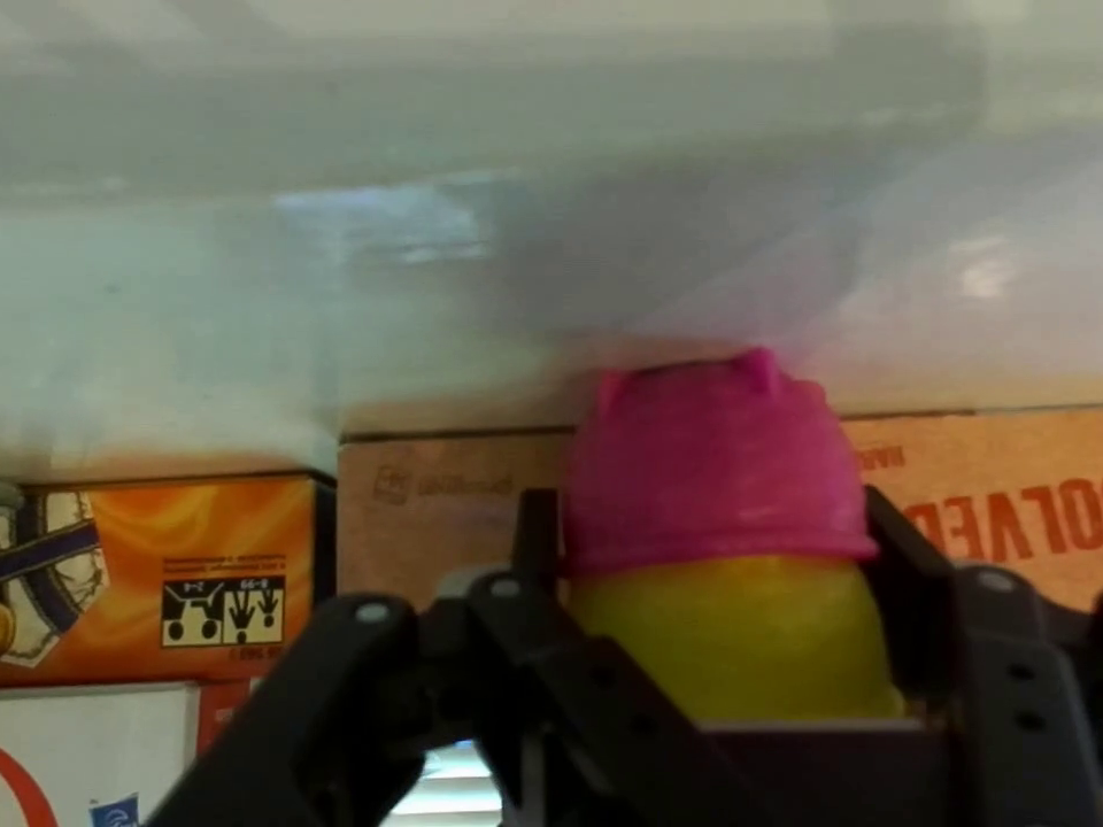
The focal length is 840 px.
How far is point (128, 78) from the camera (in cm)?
8.6
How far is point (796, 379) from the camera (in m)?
0.157
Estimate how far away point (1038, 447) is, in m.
0.190
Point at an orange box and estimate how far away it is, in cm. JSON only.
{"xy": [123, 584], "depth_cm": 22.5}
